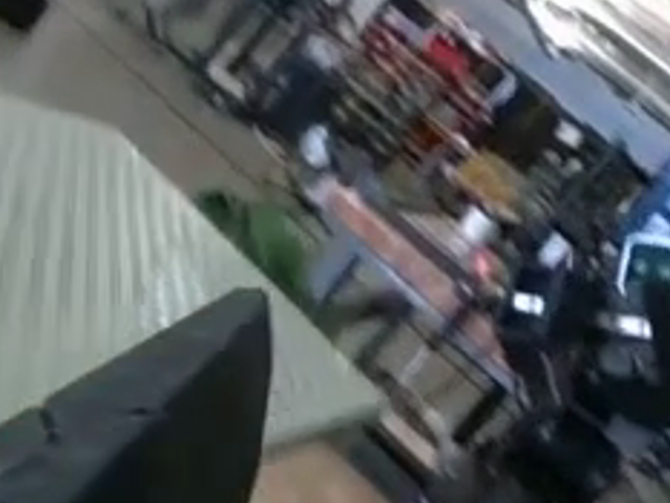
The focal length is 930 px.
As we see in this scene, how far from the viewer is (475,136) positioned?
15.226 feet

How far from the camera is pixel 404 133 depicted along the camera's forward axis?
15.543 feet

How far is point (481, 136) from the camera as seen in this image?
15.199 feet

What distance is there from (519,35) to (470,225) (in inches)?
88.91

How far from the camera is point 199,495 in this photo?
0.087 metres

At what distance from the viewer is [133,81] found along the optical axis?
4.970 metres

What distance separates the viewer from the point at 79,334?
1.095ft

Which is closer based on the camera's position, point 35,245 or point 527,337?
point 35,245

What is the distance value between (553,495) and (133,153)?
45.0 cm

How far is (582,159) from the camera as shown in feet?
14.750

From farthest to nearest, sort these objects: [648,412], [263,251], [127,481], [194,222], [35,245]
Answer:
[263,251]
[648,412]
[194,222]
[35,245]
[127,481]

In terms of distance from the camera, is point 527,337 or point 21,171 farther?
point 527,337

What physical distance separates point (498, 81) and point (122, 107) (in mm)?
1866

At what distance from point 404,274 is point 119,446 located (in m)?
1.851

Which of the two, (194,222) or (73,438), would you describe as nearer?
(73,438)

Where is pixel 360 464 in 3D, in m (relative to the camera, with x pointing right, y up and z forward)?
(0.025, -0.182, 0.816)

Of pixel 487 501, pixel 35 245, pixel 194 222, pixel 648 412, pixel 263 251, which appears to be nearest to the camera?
pixel 35 245

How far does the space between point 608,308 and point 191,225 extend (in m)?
0.294

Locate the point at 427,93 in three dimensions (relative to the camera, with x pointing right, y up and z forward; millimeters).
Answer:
(476, 808, 4690)

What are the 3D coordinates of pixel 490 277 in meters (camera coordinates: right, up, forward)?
(0.361, -0.058, 2.129)

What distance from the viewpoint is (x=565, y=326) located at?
62.1 cm

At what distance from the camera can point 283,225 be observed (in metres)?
0.735

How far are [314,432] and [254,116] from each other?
4.585 meters
